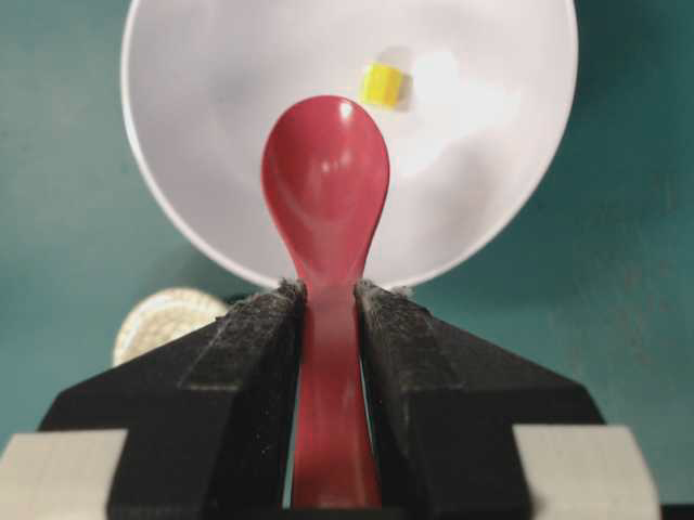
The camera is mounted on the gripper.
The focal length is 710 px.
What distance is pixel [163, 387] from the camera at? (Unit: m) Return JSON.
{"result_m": 0.085}
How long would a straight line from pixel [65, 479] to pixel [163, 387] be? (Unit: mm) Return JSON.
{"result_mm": 16}
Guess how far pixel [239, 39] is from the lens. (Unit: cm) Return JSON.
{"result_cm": 27.1}
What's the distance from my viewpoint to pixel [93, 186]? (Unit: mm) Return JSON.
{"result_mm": 319}
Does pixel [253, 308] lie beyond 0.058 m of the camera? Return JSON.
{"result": true}
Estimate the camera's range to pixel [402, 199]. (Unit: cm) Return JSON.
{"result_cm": 27.7}
